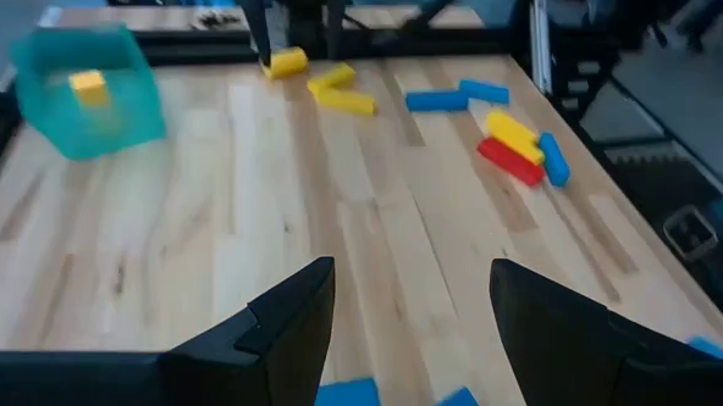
Operator: Is it more than 30 inches from the camera to the spot at pixel (440, 290)? True or false?
Robot: False
Operator: How do the spot at pixel (70, 326) and the spot at pixel (380, 188) compare, which is closer to the camera?
Robot: The spot at pixel (70, 326)
Operator: What is the depth value of the spot at pixel (6, 289)? Roughly is fine.
Robot: ~14 inches
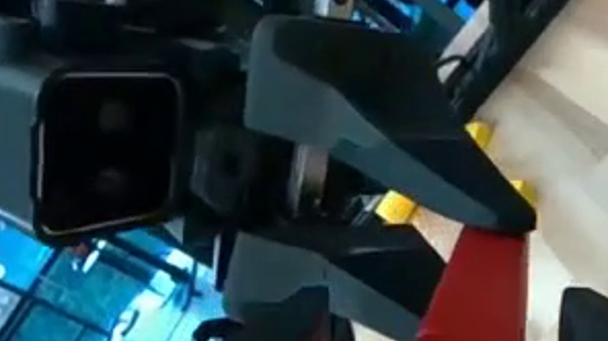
Operator: Is it more than 20 inches from the camera to the spot at pixel (212, 185)? True or false?
Robot: False
Operator: How do the spot at pixel (124, 323) and the spot at pixel (327, 165) compare, which is closer to the camera?
Robot: The spot at pixel (327, 165)
Operator: What is the depth value of the spot at pixel (533, 116)? Roughly is fine.
Robot: ~22 inches
